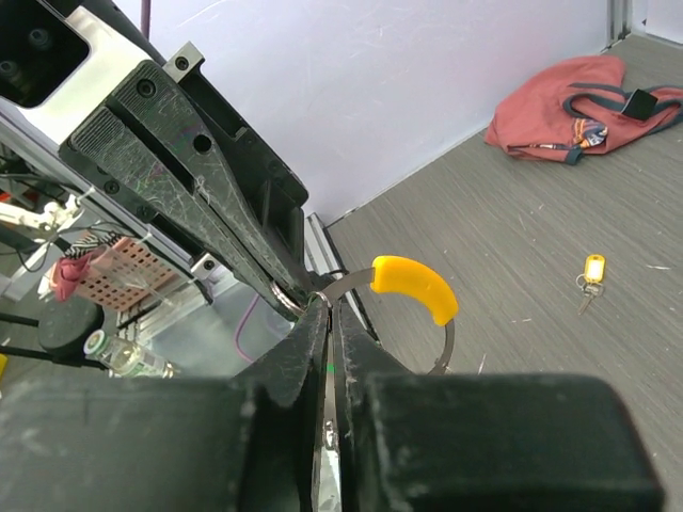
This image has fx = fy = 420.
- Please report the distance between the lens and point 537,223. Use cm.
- 65.4 cm
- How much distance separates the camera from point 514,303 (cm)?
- 59.7 cm
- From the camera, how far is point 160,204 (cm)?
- 17.8 cm
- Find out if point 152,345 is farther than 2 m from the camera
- no
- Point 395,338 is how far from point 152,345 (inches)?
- 23.0 in
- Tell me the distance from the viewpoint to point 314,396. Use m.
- 0.075 m
